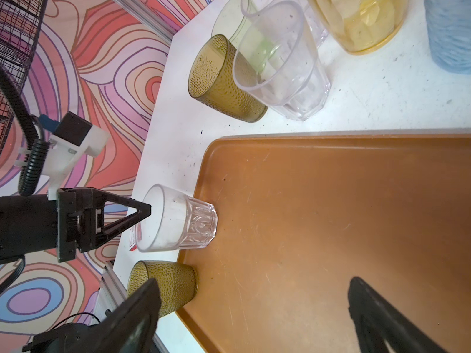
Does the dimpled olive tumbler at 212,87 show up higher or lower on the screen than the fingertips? higher
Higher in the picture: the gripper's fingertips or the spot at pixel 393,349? the gripper's fingertips
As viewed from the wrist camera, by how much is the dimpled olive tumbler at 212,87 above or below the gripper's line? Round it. up: 7 cm
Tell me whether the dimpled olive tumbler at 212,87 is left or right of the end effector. left
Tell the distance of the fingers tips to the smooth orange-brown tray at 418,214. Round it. 15 cm
